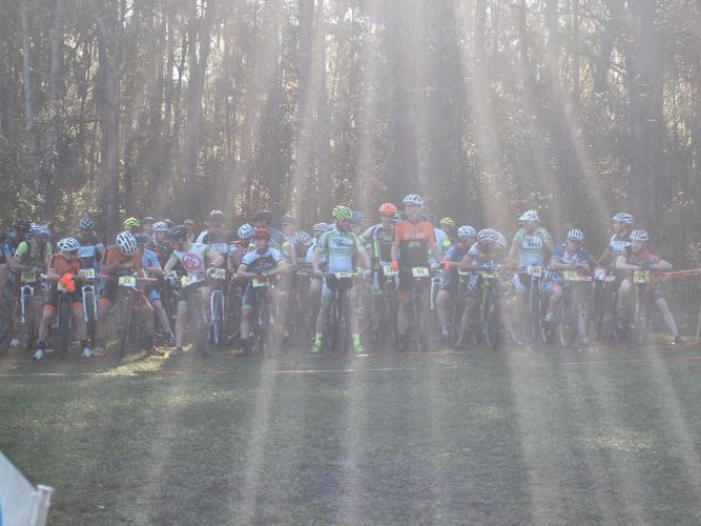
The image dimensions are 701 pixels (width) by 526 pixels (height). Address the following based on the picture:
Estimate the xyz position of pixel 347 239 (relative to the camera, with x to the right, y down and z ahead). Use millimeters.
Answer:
(-45, -339, 15407)

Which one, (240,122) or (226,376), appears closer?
(226,376)

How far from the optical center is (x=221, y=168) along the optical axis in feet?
133

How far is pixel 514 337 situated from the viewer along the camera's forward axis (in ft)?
52.2

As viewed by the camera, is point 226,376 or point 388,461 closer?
point 388,461

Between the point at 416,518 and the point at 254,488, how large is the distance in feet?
4.06

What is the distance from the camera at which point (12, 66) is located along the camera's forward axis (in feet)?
139

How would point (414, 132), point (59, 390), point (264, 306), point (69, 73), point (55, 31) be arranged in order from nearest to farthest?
point (59, 390)
point (264, 306)
point (414, 132)
point (55, 31)
point (69, 73)

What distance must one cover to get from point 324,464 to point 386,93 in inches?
798

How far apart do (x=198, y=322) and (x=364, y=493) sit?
8476mm

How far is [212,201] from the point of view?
125ft

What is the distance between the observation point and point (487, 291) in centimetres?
1580

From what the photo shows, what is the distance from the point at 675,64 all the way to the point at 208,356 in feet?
51.9

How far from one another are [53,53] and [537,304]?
76.1 feet

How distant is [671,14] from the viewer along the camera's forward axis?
2345cm

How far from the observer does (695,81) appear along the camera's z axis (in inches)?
1047

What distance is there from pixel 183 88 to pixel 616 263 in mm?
33798

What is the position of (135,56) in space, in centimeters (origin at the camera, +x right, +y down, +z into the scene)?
(-775, -743, 3875)

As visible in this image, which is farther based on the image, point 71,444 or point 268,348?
point 268,348

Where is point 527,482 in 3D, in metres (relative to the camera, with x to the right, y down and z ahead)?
(1.17, 1.45, 7.11)

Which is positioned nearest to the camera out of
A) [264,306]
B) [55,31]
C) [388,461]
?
[388,461]

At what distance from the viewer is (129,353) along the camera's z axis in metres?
15.5

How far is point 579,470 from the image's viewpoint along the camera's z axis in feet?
24.3
